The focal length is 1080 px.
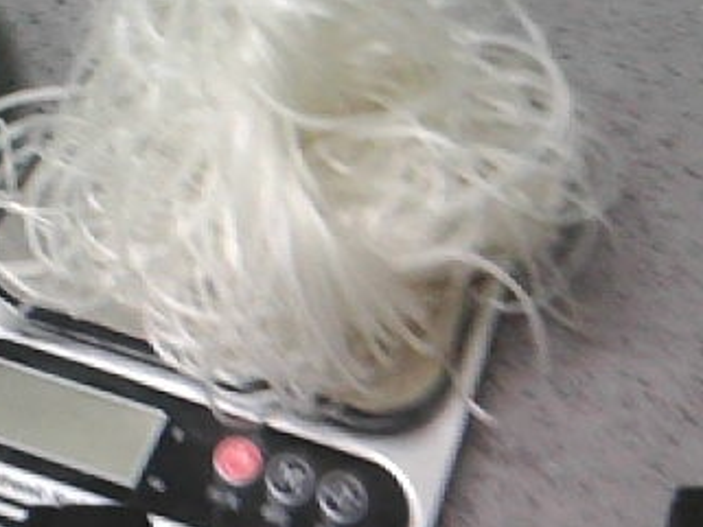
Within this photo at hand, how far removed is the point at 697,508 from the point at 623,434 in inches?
8.06

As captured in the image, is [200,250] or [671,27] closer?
[200,250]

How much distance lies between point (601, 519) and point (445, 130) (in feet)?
0.398

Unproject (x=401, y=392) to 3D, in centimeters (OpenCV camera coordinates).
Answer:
(1.3, 3.4, 28.1)

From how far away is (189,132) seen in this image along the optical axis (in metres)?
0.247

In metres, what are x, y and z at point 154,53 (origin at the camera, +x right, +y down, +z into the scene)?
(-0.046, -0.049, 0.257)

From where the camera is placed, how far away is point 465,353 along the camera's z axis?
0.302 meters

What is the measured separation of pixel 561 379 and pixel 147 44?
0.155 m

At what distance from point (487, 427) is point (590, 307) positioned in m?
0.054

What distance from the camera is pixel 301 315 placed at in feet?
0.815

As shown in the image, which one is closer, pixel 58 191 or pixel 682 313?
pixel 58 191

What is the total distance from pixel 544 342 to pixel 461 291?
4.8cm

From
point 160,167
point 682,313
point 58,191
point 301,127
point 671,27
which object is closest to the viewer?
point 301,127

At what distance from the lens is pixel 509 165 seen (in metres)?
0.258

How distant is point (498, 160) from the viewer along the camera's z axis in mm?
259

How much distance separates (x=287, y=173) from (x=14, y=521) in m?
0.120

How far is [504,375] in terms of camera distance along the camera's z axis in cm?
32.3

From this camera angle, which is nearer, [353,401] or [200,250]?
[200,250]

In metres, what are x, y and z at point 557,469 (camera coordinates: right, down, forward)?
(0.059, 0.059, 0.306)

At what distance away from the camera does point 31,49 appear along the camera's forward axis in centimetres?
39.4

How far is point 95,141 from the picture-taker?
0.289 metres

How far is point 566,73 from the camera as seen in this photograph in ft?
1.287

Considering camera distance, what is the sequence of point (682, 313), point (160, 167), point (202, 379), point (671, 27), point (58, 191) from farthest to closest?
point (671, 27) > point (682, 313) > point (58, 191) > point (202, 379) > point (160, 167)
